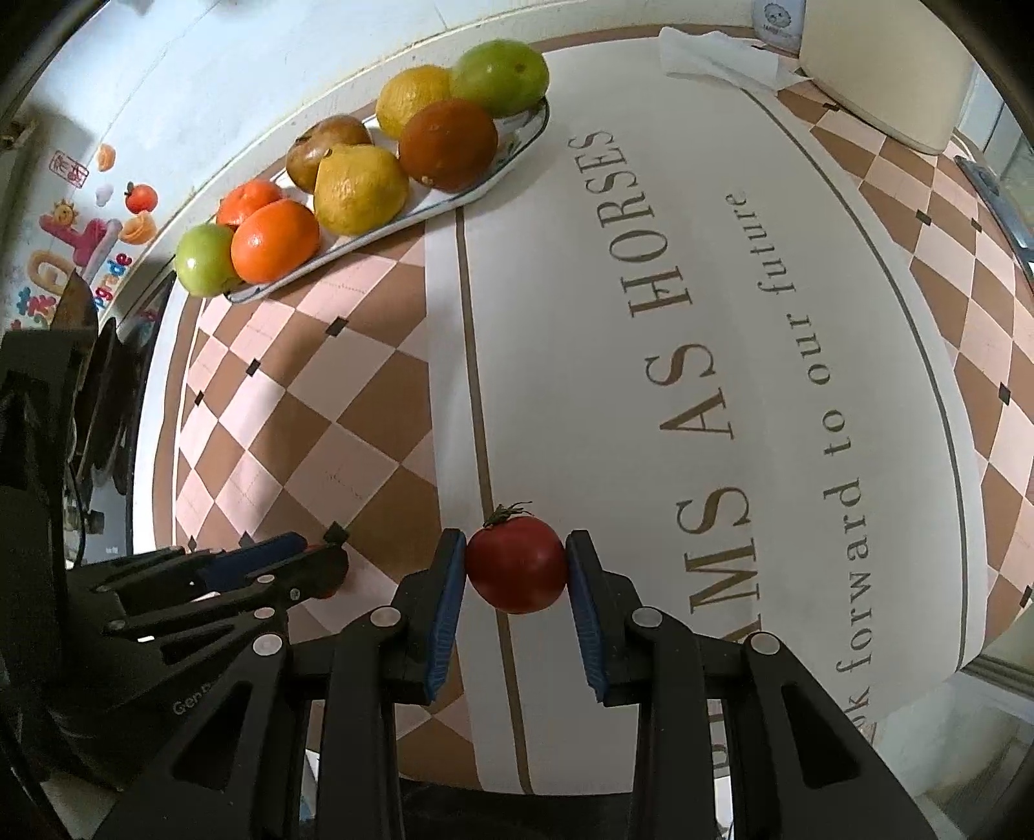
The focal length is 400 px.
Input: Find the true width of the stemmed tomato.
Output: It's about 32 mm across.
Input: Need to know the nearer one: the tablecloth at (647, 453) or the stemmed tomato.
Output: Looks like the stemmed tomato.
